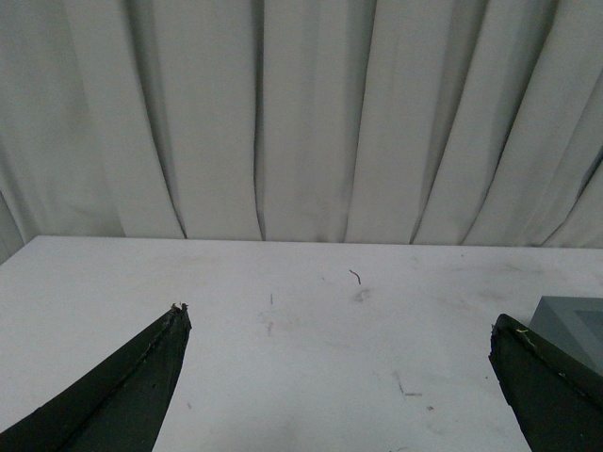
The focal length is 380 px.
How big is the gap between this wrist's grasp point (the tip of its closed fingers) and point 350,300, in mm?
405

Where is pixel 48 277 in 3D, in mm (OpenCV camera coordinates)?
(-353, 64, 521)

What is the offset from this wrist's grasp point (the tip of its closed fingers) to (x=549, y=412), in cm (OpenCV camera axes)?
(4.3, 1.7, -2.3)

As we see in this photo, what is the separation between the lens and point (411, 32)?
16.32 inches

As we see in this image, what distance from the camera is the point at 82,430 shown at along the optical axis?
61mm

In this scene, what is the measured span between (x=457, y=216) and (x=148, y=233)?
1.586ft

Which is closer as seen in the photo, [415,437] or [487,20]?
[415,437]

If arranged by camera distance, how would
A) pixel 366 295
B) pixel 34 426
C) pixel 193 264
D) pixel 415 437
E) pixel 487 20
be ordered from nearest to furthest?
pixel 34 426, pixel 415 437, pixel 487 20, pixel 366 295, pixel 193 264

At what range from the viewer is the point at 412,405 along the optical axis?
1.202 ft

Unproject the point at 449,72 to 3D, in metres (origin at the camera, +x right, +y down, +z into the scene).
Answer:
(0.182, -0.195, 0.457)

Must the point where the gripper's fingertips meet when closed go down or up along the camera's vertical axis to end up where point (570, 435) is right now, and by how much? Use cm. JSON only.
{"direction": "down", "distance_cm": 1.9}

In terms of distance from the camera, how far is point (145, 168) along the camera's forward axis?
514 millimetres

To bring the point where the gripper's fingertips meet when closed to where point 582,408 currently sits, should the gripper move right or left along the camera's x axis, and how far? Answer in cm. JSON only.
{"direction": "right", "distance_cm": 4.4}

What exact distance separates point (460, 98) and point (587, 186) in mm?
254

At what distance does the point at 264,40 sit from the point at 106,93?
0.202m

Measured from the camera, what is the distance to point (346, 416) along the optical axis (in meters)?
0.355

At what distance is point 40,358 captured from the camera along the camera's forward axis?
1.320 ft

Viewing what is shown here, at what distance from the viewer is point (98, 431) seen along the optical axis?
0.212ft

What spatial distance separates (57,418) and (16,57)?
53.9 cm

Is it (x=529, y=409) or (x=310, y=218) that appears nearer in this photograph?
(x=529, y=409)

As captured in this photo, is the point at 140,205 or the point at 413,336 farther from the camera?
the point at 140,205

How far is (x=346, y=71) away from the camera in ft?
1.445

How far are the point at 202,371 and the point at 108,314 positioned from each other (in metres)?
0.159

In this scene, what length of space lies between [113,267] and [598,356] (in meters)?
0.572

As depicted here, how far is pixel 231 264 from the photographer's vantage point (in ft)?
1.812

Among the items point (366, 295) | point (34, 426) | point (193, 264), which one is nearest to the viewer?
point (34, 426)

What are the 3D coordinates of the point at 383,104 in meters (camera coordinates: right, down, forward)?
(0.102, -0.156, 0.462)
